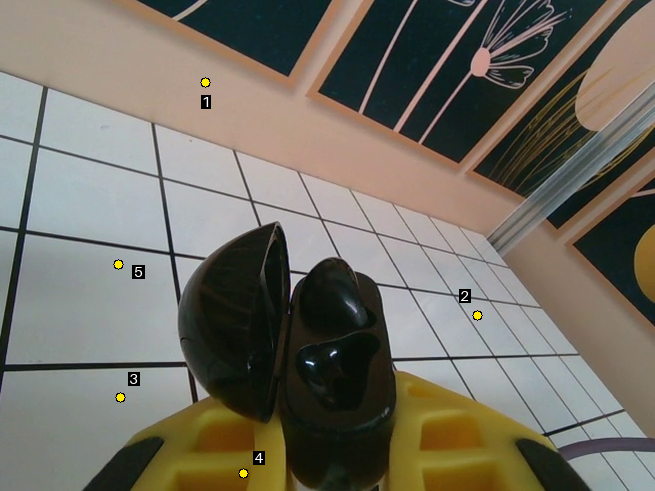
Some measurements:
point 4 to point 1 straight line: 44.9 cm.
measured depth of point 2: 57.4 cm.
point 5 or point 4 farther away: Point 5.
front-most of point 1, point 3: Point 3.
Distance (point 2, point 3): 48.0 cm.
